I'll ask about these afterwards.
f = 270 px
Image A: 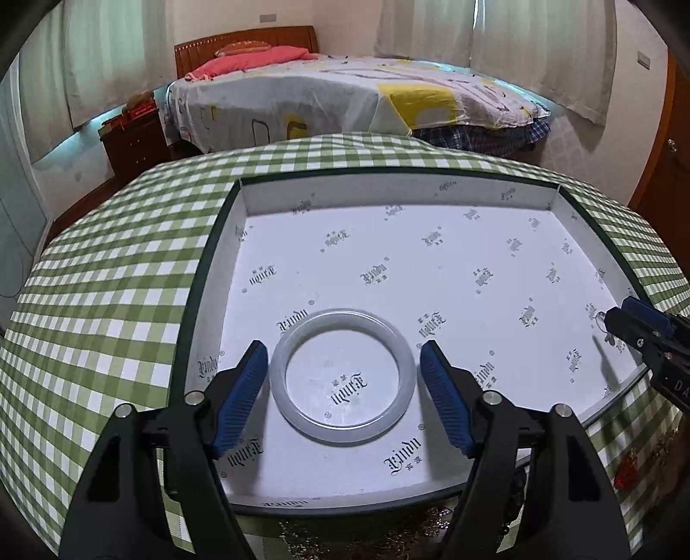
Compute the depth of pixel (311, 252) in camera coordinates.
18.1 centimeters
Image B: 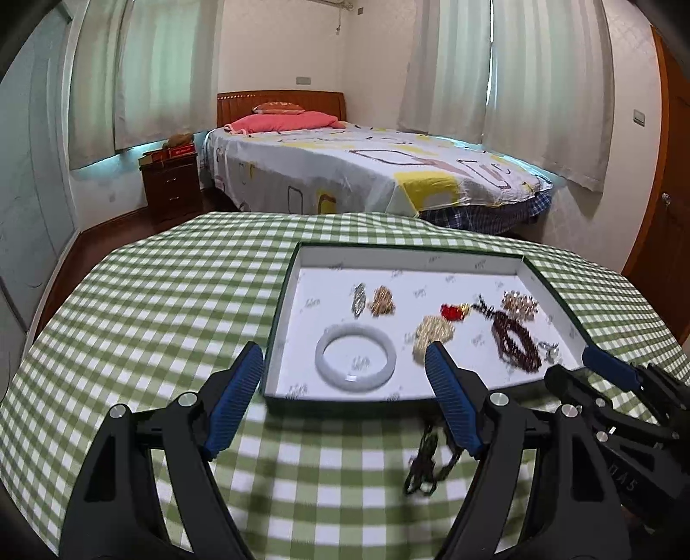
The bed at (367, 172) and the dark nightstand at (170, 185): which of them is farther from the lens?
The dark nightstand
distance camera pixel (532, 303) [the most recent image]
26.4 centimeters
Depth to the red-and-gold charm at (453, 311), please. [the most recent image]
26.8 centimeters
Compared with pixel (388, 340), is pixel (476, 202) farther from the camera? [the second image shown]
Yes
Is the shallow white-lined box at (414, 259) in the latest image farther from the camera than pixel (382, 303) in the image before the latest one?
Yes
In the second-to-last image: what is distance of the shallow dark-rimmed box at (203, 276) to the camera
12.8 centimeters
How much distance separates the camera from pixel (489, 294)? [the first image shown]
15.7 centimeters
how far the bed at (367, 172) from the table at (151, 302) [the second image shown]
49.1 centimeters
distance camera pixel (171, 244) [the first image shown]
19.3 centimeters
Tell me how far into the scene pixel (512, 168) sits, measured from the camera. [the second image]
117.1 centimeters
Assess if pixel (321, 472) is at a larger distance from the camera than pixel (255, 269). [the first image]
No
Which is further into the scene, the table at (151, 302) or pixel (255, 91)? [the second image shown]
Pixel (255, 91)
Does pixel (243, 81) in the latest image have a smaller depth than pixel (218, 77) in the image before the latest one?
No
